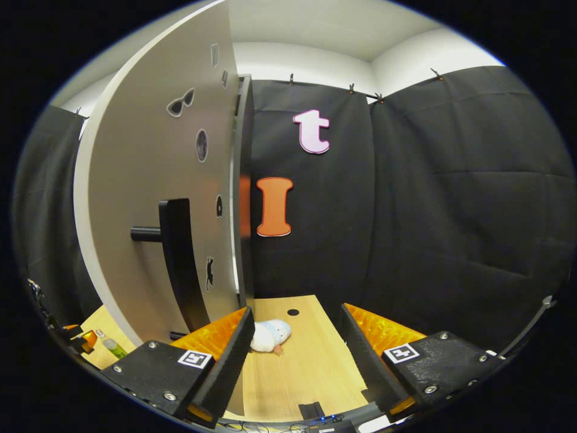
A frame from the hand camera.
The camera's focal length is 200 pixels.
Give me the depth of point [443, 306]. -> 52.4 cm
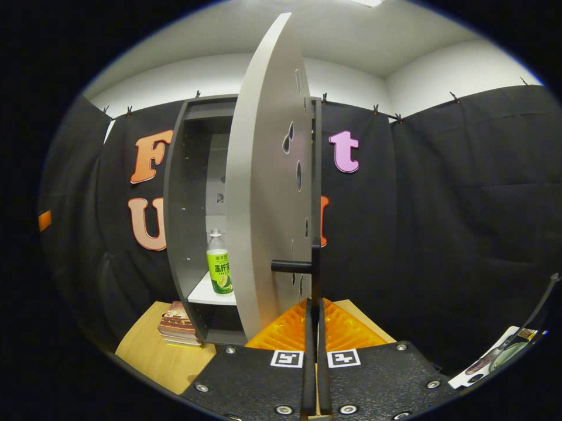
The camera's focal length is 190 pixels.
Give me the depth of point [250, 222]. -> 9.9 cm
